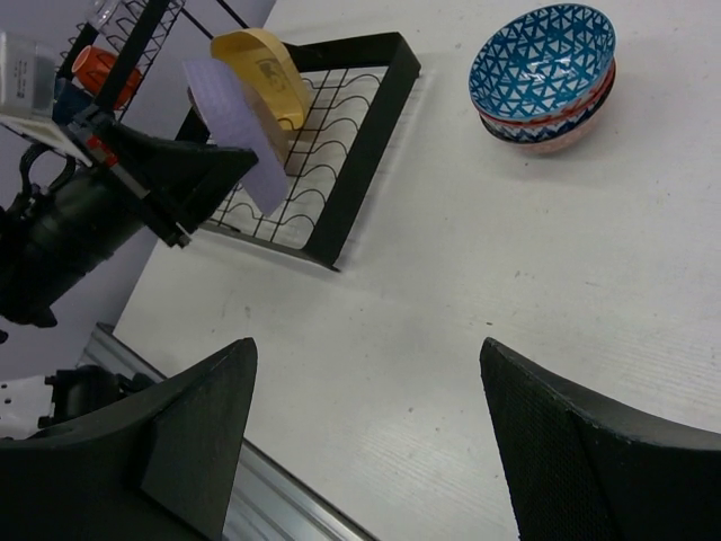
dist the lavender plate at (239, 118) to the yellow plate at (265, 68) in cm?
My estimate is 30.2 cm.
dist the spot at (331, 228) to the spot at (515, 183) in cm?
My estimate is 19.5 cm.
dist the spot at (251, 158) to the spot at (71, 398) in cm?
My estimate is 33.4 cm.
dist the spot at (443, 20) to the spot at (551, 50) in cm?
My estimate is 22.2 cm.
